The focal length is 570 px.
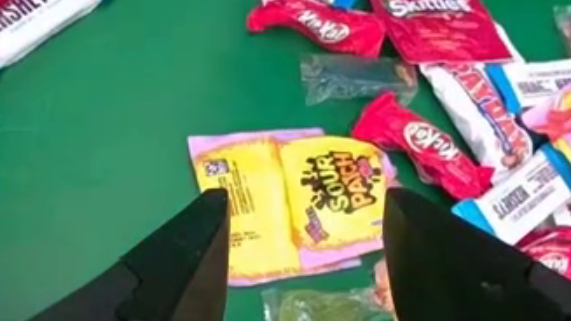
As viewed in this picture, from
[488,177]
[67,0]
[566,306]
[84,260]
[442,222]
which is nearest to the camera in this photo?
[566,306]

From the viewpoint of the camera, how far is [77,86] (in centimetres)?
29.9

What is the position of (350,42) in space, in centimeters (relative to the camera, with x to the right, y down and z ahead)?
(3.9, -7.2, 34.7)

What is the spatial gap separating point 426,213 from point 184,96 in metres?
0.24

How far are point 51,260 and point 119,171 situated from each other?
55mm

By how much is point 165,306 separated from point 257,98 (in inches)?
10.60

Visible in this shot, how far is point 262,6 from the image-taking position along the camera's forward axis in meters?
0.33

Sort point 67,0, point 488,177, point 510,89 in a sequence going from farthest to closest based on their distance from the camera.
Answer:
point 510,89, point 488,177, point 67,0

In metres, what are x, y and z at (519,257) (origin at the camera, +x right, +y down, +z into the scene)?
(0.031, 0.013, 0.079)

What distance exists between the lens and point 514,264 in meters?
0.08

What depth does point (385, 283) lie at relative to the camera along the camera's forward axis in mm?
308

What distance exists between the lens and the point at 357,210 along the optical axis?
0.30 metres

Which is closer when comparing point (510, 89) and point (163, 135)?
point (163, 135)

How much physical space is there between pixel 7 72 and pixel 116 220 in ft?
0.33

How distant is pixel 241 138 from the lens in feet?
1.02

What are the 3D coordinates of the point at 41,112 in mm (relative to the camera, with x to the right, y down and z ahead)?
(-130, -25, 288)

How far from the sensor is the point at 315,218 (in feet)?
0.98

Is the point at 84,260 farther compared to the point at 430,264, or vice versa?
the point at 84,260

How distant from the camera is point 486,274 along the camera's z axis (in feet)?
0.24

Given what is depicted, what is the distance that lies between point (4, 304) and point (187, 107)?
136 mm

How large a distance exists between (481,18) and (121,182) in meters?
0.26

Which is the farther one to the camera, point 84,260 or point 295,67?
point 295,67

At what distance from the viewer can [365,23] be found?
1.143 ft
